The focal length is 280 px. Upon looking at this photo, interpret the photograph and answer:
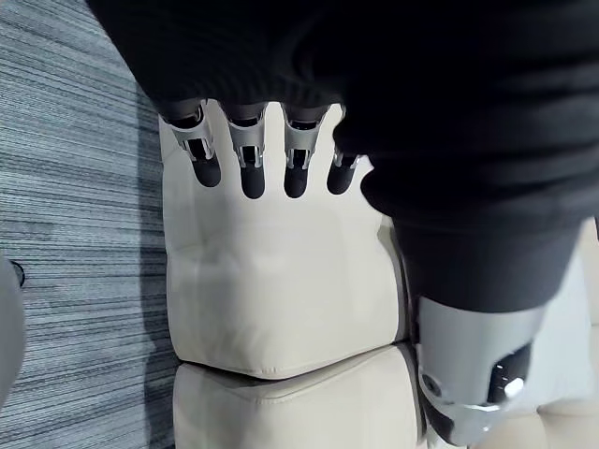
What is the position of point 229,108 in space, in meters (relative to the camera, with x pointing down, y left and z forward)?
(-0.044, 0.028, 0.101)

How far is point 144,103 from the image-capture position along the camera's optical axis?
61.6cm

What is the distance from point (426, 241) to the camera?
74 mm

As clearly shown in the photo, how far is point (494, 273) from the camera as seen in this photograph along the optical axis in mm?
70

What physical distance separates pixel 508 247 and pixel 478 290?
1.5cm

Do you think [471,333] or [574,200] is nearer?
[574,200]

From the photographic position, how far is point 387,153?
2.74 inches

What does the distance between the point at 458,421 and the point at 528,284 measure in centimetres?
6.7

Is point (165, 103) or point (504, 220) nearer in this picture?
point (504, 220)

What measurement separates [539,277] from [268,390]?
0.384 meters

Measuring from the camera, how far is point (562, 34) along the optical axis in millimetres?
45

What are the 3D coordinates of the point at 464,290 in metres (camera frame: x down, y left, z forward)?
(0.015, -0.042, 0.076)

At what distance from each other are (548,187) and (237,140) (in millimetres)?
130

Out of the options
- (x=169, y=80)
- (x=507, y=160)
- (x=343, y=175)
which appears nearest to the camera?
(x=507, y=160)

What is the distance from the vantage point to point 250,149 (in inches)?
6.04

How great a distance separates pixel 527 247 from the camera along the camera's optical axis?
65 millimetres

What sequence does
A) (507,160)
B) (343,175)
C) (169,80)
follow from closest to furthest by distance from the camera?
(507,160) → (169,80) → (343,175)

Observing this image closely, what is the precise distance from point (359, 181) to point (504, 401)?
374 mm

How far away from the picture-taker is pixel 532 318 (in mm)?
83

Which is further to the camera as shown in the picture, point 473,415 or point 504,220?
point 473,415

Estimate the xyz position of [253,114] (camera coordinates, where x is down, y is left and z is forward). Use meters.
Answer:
(-0.047, 0.022, 0.112)

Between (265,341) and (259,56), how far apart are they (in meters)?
0.360

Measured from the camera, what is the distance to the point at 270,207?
384mm
